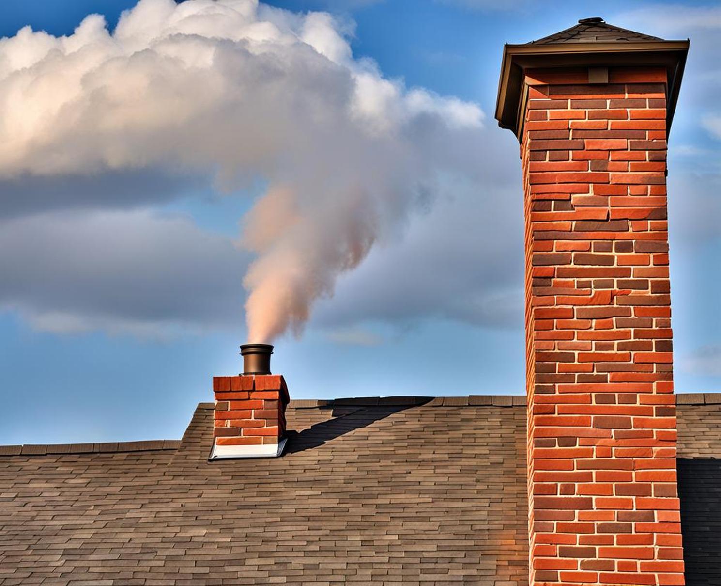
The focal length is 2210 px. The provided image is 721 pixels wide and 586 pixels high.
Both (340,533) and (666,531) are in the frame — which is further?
(340,533)

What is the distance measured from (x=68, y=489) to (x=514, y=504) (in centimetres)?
474

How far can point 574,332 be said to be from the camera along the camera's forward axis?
16.2 m

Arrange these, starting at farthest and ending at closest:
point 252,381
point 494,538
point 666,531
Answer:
point 252,381
point 494,538
point 666,531

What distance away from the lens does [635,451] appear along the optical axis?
15.7 metres

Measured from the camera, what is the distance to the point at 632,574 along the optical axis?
15.4m

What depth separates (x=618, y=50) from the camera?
1689 centimetres

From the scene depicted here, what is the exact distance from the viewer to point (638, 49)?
55.3ft

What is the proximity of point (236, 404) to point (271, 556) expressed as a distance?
4750 millimetres

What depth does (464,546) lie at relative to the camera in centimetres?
1822

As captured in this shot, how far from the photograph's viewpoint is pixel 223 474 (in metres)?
21.5

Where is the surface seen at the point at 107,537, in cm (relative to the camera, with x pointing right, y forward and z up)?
(-222, 1940, -214)

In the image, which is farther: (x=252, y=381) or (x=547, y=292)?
(x=252, y=381)

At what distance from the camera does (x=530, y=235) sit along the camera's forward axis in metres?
17.0

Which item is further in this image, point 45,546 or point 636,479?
point 45,546

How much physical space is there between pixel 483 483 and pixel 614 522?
15.3 ft

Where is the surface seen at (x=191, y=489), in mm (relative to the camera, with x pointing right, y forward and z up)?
(-1610, 20995, -1863)

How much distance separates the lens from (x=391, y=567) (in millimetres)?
17795

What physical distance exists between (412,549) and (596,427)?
9.65 feet

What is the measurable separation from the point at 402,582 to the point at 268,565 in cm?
131

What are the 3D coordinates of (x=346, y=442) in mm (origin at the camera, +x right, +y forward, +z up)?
(-136, 22197, -1503)

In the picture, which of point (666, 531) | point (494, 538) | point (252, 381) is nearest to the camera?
point (666, 531)

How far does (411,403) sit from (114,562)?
5824 mm
